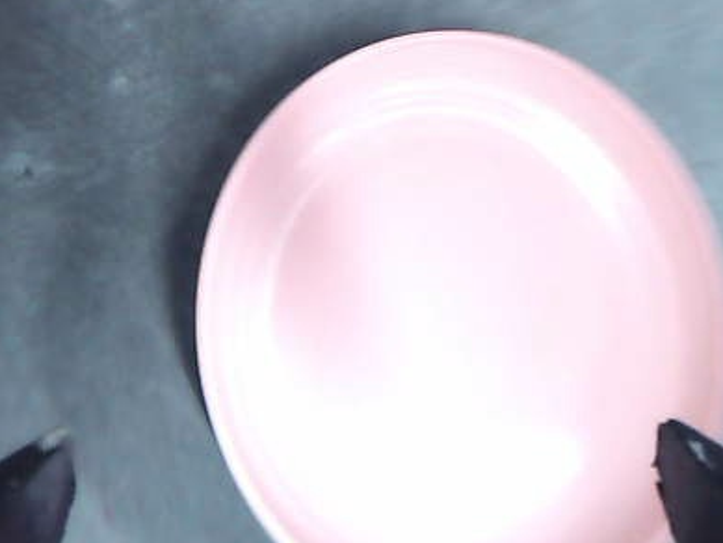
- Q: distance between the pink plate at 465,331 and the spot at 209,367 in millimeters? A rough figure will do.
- About 101 millimeters
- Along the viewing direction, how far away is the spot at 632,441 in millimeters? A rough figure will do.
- About 319 millimeters
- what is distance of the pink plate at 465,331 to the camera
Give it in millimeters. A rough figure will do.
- About 310 millimeters
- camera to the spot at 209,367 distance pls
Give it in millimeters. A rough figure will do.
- About 255 millimeters
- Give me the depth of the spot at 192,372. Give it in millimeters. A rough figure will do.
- About 283 millimeters
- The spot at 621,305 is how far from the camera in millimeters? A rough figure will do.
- About 330 millimeters
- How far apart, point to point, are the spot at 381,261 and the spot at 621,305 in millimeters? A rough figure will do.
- About 100 millimeters
